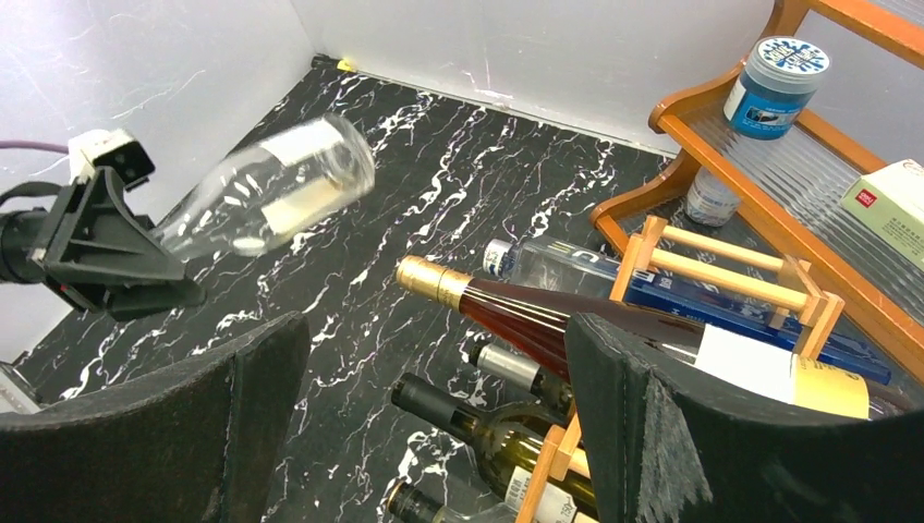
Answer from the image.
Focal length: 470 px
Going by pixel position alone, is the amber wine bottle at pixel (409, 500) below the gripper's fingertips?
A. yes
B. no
A.
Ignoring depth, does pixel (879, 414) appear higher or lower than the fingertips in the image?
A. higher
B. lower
B.
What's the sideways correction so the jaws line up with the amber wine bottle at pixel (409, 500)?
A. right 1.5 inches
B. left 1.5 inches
B.
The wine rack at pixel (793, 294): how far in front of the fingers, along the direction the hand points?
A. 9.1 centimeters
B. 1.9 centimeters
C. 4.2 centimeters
A.
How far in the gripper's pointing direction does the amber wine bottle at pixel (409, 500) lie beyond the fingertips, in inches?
0.9 inches
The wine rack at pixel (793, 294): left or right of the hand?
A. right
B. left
A.
